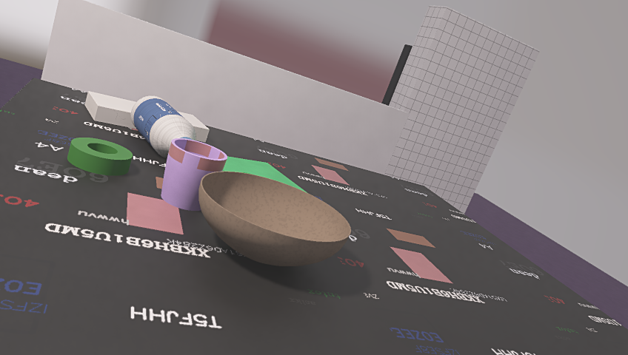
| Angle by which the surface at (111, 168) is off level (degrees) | 90 |
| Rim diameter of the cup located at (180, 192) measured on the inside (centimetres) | 5.5 |
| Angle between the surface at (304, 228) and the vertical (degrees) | 48 |
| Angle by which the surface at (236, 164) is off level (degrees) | 0 |
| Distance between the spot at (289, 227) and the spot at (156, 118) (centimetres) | 25.3 |
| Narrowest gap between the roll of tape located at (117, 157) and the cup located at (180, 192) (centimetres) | 4.9 |
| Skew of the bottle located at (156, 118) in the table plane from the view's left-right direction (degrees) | 55 |
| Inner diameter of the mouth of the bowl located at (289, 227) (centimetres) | 15.0 |
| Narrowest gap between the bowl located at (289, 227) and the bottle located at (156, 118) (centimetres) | 12.0 |
